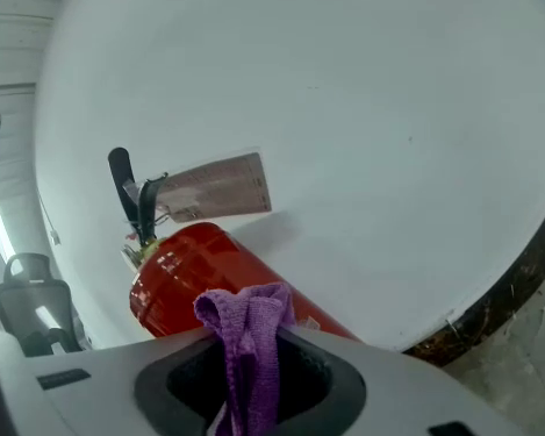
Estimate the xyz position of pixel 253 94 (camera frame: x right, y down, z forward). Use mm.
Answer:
(-17, -130, 167)

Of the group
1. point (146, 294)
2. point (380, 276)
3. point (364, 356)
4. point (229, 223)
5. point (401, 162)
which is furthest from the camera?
point (229, 223)

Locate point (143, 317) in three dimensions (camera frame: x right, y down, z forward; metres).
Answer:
(-0.103, 0.079, 0.106)

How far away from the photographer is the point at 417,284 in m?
0.162

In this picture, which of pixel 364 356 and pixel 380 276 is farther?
pixel 380 276

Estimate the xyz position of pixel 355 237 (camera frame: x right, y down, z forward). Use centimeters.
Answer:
(8.7, 2.0, 17.6)

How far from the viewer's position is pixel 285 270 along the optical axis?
0.211 m

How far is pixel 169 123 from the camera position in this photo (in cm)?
20.3

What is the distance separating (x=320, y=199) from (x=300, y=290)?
0.115 meters

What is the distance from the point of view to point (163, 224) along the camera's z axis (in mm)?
245

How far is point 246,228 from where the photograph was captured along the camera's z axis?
214mm

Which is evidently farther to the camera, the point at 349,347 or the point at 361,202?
the point at 361,202

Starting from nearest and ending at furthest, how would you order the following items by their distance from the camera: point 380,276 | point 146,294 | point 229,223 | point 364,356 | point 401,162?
point 364,356, point 146,294, point 401,162, point 380,276, point 229,223

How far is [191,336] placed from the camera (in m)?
0.072

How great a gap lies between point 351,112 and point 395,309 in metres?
0.222

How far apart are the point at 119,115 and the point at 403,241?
465mm

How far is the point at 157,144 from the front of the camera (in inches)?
8.55

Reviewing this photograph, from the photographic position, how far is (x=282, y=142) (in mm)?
175

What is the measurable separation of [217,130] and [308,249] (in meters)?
0.172

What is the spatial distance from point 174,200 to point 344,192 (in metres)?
0.167

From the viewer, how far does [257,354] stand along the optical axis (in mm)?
79

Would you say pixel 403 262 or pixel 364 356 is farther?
pixel 403 262

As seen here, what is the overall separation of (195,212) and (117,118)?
267 millimetres
